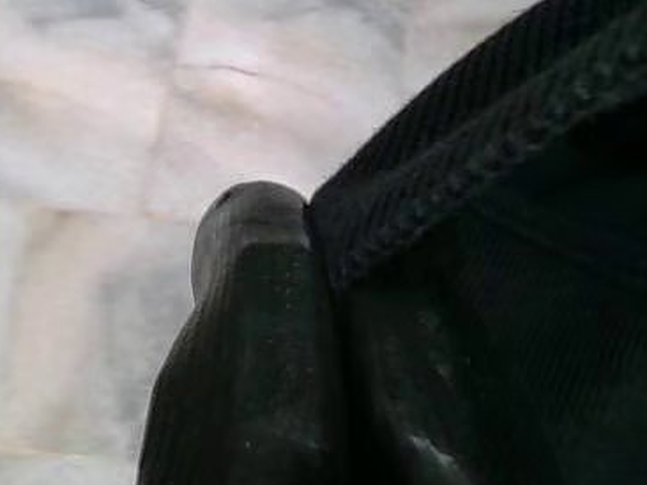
| point (x=455, y=75)/point (x=57, y=18) closer to camera | point (x=455, y=75) |
| d(point (x=57, y=18), point (x=455, y=75)) (centimeters) | 83 |
| more distant: point (x=306, y=227) or point (x=45, y=80) | point (x=45, y=80) |
| camera depth of point (x=29, y=142) (centimeters) | 74 |
